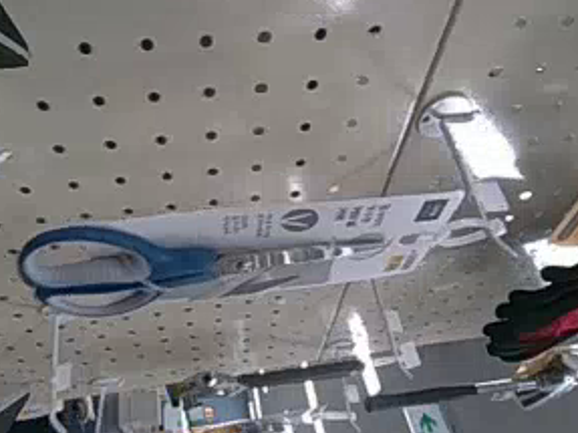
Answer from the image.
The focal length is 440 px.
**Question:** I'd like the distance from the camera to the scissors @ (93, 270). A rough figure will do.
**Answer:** 192mm.

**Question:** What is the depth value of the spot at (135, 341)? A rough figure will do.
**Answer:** 430mm.

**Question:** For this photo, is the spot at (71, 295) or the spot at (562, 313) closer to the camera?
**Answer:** The spot at (71, 295).

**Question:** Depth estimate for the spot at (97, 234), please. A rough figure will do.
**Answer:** 170mm.

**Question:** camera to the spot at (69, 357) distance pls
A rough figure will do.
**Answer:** 425mm.

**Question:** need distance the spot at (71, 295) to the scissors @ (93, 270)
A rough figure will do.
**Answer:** 17mm.

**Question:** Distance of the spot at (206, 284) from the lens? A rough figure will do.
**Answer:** 216mm.

